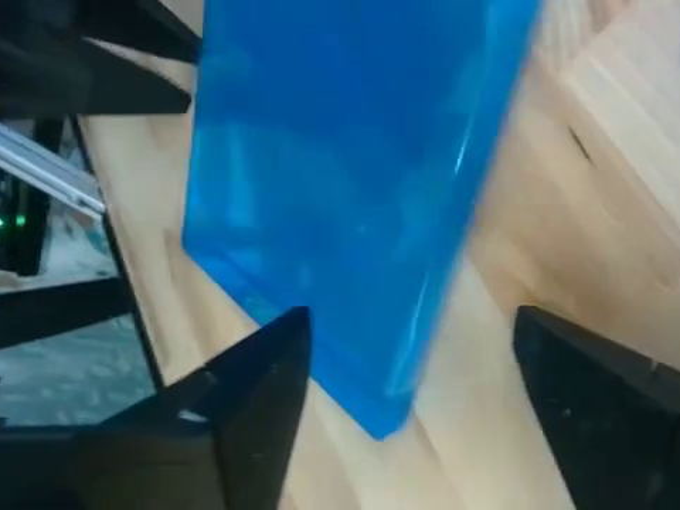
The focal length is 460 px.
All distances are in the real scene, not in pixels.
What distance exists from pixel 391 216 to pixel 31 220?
0.523 metres

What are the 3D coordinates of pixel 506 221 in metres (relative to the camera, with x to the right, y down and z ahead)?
(0.039, -0.008, 0.104)

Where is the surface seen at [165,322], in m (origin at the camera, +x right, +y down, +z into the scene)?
(-0.102, 0.039, 0.280)

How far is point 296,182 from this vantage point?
15.8 cm

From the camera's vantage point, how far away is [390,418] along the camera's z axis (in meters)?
0.140

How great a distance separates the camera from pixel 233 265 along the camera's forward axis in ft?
0.654

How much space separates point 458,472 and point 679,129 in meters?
0.101

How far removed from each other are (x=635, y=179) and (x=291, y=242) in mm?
110

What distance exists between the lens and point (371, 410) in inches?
5.71

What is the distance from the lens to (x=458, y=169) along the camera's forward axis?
0.109 meters

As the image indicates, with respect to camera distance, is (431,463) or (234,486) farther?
(431,463)

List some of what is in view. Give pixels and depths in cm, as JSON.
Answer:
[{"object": "case", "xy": [384, 408], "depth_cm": 14.0}]

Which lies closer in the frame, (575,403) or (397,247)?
(575,403)

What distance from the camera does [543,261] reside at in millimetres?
98

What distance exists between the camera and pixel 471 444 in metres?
0.120

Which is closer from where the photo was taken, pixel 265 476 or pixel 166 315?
pixel 265 476

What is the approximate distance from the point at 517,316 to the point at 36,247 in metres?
0.575

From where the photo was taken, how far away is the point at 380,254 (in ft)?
0.434
